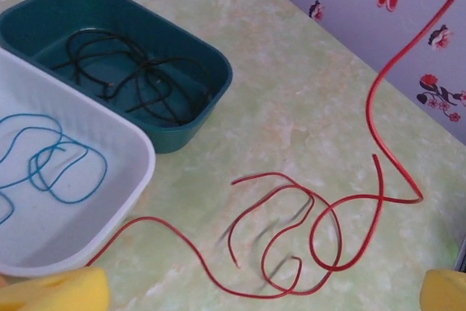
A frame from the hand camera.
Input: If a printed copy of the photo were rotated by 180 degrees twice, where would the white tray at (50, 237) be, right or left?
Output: left
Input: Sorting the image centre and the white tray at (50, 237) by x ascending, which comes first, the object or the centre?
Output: the object
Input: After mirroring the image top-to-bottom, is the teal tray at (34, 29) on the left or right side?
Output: left
